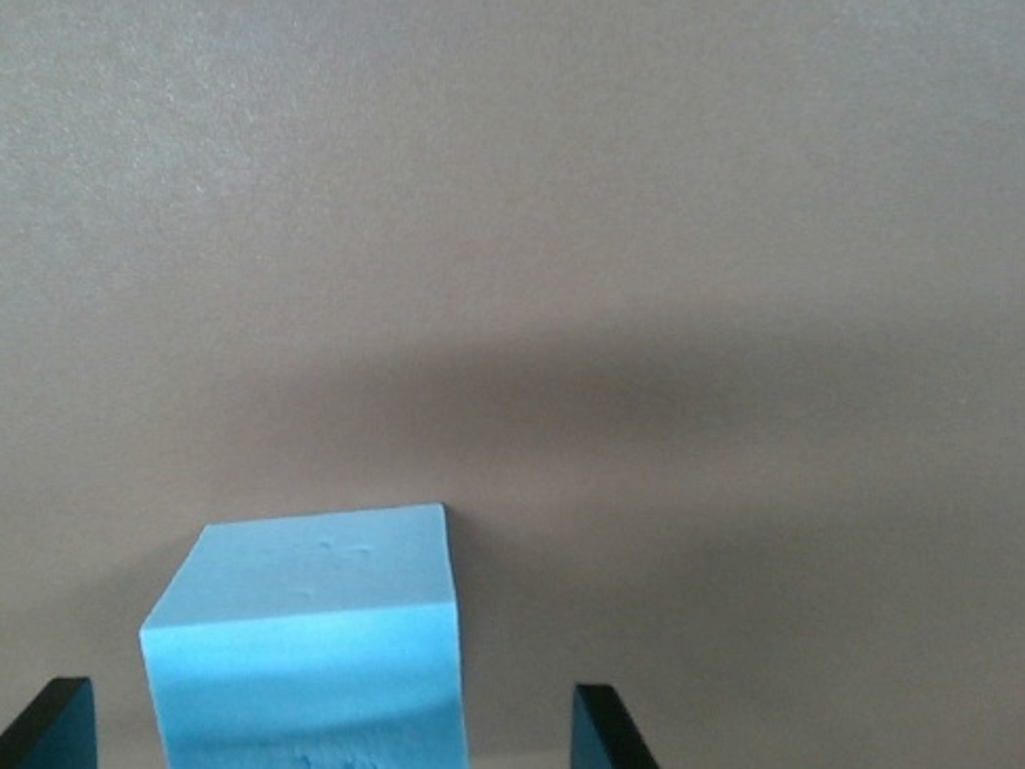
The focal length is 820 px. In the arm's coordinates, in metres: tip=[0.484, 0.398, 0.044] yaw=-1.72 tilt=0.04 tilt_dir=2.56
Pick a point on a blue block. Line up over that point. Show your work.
Blue block: pixel (318, 723)
Where the gripper would land: (340, 700)
Offset right in the picture ~ -0.003 m
Offset up in the picture ~ 0.000 m
Picture right, in the arm's axes = (cos(yaw), sin(yaw)) = (cos(-1.72), sin(-1.72)) = (-0.149, -0.989)
Picture up, in the arm's axes = (-sin(yaw), cos(yaw)) = (0.989, -0.149)
Move = offset right * picture right + offset up * picture up = -0.003 * (-0.149, -0.989) + 0.000 * (0.989, -0.149) = (0.000, 0.003) m
Goal = tip + move = (0.484, 0.398) + (0.000, 0.003) = (0.484, 0.401) m
Length of the move = sqrt(0.000**2 + 0.003**2) = 0.003 m
Lined up before the move (within 0.02 m)? 0.003 < 0.02, so yes
